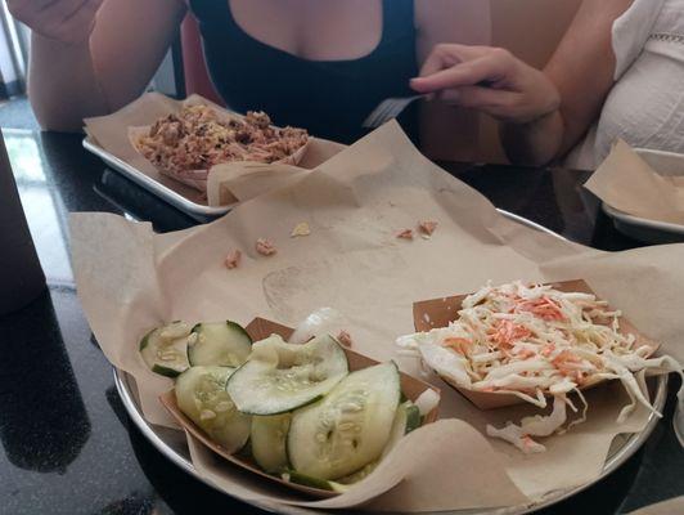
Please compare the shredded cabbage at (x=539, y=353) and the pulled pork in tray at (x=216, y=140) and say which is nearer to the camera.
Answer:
the shredded cabbage
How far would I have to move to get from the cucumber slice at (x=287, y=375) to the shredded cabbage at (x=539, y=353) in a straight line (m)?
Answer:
0.149 m
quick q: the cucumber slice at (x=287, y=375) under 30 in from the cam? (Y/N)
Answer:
Y
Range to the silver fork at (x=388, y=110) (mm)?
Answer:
978 mm
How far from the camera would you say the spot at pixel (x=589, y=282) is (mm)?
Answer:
665 mm
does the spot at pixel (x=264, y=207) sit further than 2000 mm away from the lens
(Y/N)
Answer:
N
